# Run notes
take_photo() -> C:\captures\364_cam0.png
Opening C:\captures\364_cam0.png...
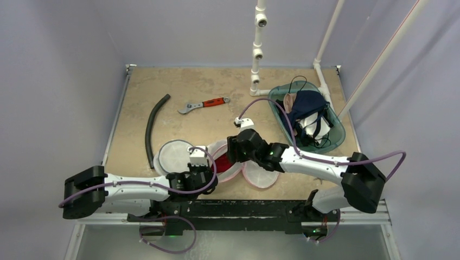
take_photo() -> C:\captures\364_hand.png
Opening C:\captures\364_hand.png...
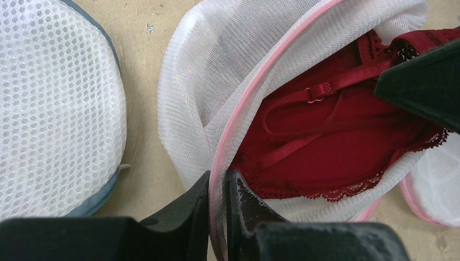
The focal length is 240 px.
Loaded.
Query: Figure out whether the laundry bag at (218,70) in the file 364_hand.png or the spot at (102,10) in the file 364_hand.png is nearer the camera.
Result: The laundry bag at (218,70) in the file 364_hand.png
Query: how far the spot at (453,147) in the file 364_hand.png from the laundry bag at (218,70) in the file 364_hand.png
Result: 22.2 cm
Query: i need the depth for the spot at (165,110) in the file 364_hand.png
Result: 14.7 cm
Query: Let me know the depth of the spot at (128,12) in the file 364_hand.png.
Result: 18.4 cm
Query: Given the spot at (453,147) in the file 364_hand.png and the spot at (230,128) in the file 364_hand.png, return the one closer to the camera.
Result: The spot at (230,128) in the file 364_hand.png
